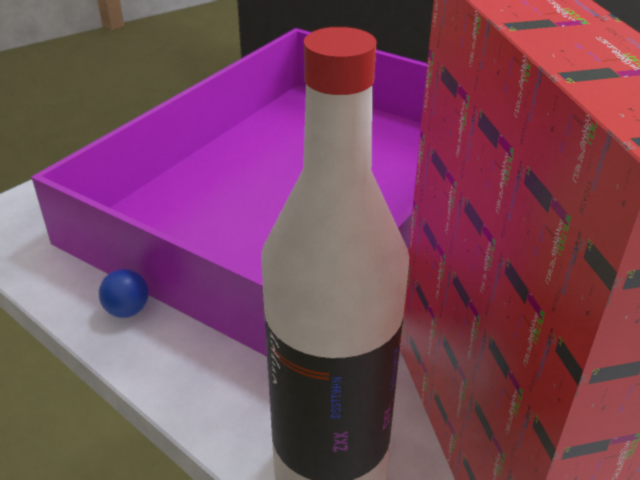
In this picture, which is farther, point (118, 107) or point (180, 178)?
point (118, 107)

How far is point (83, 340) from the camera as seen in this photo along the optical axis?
0.576 meters

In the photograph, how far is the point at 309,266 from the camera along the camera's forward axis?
338 mm

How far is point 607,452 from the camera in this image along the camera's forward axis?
340 millimetres

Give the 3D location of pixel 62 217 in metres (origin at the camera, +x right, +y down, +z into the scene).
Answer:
(-0.226, -0.020, 0.631)

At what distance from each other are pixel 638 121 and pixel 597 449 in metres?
0.161

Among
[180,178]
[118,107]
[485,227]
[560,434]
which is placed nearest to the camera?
[560,434]

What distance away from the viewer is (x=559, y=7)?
34.9 cm

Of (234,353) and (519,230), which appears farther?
(234,353)

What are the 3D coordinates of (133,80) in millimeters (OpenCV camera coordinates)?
(-650, -556, 2505)

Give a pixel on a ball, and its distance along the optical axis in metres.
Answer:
(123, 293), 0.571 metres

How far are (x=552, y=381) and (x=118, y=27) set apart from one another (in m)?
2.841

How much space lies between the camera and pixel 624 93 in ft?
0.913

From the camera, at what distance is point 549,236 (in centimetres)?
30.8

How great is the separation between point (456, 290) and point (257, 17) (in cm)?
161.7

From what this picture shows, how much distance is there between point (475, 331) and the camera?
40.6cm

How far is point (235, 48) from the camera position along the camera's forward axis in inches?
107.11

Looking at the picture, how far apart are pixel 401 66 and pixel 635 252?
1.973 feet
